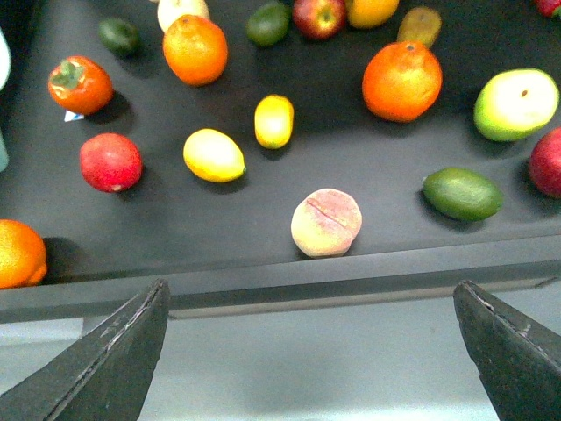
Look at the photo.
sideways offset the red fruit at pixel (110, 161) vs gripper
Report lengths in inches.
9.2 to the left
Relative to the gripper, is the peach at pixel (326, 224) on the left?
No.
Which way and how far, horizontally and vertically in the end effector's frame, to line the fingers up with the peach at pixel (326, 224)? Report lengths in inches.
1.7 to the right / 5.3 down
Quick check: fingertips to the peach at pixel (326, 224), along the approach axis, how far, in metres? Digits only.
0.256
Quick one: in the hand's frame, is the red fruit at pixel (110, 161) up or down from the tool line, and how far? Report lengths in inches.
3.9 down
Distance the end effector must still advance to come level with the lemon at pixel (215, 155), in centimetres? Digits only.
35.6
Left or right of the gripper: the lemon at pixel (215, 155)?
left
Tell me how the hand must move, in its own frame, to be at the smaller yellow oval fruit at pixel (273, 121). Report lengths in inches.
0.7 to the left / 2.3 down / 15.7 forward
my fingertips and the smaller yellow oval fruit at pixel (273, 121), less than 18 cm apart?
No.
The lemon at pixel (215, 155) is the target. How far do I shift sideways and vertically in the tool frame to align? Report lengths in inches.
3.7 to the left / 3.6 down
